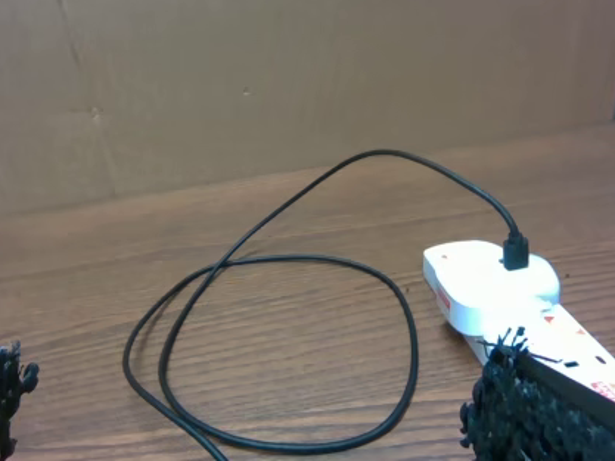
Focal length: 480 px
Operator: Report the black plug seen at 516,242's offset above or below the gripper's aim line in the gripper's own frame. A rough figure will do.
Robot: Down 8 cm.
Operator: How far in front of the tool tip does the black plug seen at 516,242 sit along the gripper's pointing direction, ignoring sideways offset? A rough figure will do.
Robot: 19 cm.
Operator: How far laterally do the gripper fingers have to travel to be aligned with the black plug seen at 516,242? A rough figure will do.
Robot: Right 17 cm.
